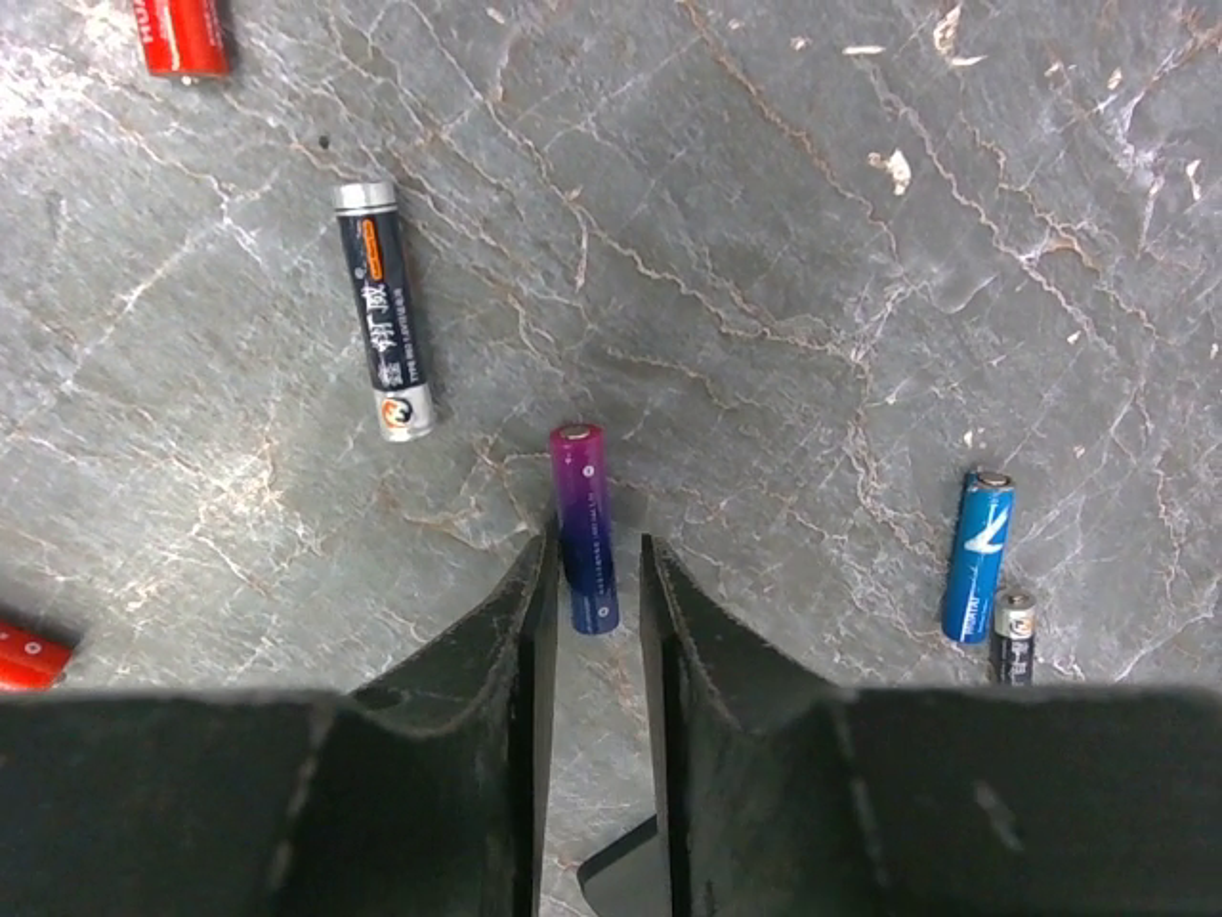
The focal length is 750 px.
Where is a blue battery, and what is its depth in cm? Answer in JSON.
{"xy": [986, 511], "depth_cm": 17.0}
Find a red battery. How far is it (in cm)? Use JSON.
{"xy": [180, 29], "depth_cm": 10.0}
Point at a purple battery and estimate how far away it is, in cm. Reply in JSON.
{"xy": [579, 467], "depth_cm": 13.8}
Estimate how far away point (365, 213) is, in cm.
11.4
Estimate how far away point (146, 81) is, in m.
0.11
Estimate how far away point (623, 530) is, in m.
0.16
